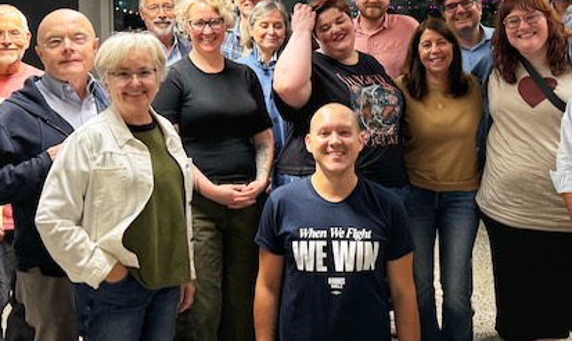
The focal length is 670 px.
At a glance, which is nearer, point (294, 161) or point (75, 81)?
point (75, 81)

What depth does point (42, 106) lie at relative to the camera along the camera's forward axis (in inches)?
74.0

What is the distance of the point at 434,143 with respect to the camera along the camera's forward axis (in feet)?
8.56

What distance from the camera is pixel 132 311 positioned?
5.80 ft

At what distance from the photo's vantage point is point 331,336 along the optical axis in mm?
1747

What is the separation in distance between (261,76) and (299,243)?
1313mm

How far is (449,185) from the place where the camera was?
2643 mm

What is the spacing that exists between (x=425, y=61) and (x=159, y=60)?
1188 millimetres

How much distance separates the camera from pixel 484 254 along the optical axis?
16.5 ft

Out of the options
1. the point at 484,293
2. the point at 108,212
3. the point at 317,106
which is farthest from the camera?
the point at 484,293

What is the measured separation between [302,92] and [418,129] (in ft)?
1.82

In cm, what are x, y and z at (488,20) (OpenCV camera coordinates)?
(200, -148, 653)

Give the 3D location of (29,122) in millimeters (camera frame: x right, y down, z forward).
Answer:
(-700, -131, 1845)

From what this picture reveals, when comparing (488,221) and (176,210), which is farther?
(488,221)

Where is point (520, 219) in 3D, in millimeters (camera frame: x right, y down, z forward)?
(867, 182, 2457)

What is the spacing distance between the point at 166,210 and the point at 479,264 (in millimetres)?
3477

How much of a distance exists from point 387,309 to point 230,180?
786mm

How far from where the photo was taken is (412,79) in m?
2.62

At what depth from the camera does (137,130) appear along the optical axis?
1786 mm

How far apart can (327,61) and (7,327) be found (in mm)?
1691

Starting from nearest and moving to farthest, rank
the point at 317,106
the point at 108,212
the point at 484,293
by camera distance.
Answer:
1. the point at 108,212
2. the point at 317,106
3. the point at 484,293

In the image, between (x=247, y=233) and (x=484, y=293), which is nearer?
(x=247, y=233)

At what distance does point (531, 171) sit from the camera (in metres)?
2.38
